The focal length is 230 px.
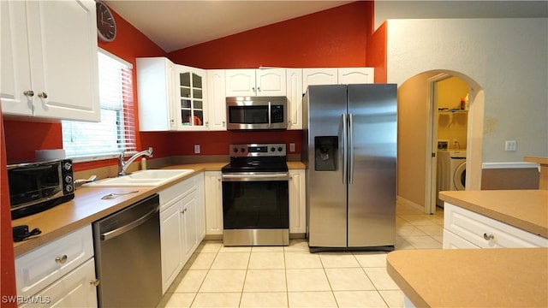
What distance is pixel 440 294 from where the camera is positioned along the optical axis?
1.62 ft

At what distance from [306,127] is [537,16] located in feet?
10.1

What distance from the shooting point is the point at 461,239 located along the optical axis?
1206 millimetres

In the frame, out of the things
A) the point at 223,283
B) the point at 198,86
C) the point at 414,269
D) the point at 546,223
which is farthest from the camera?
the point at 198,86

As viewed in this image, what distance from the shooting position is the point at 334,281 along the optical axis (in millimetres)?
1976

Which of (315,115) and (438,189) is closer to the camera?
(315,115)

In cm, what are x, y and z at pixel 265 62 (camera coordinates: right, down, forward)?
(-11, -127, 317)

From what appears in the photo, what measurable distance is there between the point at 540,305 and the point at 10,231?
1.17 m

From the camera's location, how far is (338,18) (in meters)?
3.12

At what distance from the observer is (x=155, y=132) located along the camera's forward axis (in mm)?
2834

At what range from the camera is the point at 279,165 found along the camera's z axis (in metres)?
2.76

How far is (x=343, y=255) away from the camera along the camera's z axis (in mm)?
2434

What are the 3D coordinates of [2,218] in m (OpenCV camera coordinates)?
(-0.63, 0.15, 0.54)

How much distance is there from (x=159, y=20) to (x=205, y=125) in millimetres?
1189

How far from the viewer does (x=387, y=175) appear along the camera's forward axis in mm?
2389

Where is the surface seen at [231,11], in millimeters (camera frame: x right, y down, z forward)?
(-473, -1592, 2574)

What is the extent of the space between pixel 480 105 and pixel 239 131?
2.78 meters

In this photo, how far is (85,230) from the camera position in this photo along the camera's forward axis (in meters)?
1.02

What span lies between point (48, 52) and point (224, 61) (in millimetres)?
2227

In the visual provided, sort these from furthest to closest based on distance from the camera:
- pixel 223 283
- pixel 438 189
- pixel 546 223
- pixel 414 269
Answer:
1. pixel 438 189
2. pixel 223 283
3. pixel 546 223
4. pixel 414 269

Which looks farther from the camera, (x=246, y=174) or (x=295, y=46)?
(x=295, y=46)

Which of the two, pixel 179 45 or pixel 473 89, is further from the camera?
pixel 179 45

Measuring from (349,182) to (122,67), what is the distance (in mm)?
2586
